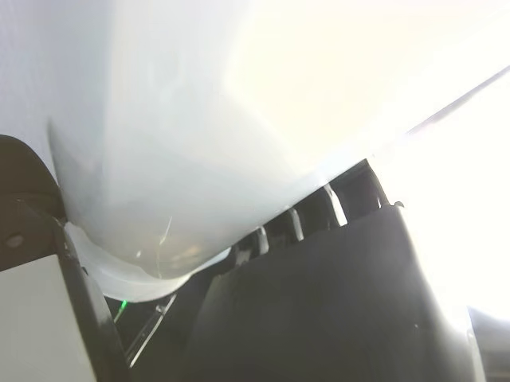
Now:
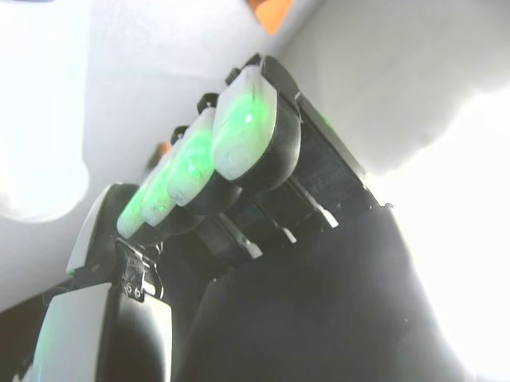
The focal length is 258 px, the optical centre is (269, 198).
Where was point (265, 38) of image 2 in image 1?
out of view
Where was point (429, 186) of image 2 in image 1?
[482, 129]
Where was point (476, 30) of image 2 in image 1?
out of view
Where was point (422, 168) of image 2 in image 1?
[477, 106]
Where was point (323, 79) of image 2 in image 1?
out of view
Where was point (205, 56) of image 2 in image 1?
out of view
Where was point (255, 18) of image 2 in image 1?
out of view
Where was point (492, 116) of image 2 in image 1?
out of view
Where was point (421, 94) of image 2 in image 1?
out of view
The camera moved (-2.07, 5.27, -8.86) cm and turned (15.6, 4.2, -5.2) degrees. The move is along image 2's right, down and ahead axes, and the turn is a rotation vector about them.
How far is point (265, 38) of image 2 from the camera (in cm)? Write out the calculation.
Match in image 1: out of view, so can't triangulate
Depth ≈ 34.6 cm
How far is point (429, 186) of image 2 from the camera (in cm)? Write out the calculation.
Match in image 1: (482, 129)
Lens distortion: small
With the camera's turn undone = (482, 129) rotated by (-15.6, -4.2, 5.2) degrees = (449, 220)
Disparity in y = 220 − 186 = 34 px
Pixels from centre = 220 − 198 = 22 px
Depth = (focal length × move down − pixels from centre × move ahead) / disparity = (258 × 5.27 − 22 × (-8.86)) / 34 = (1359.66 − (-194.92)) / 34 = 1554.58 / 34 = 45.7 cm
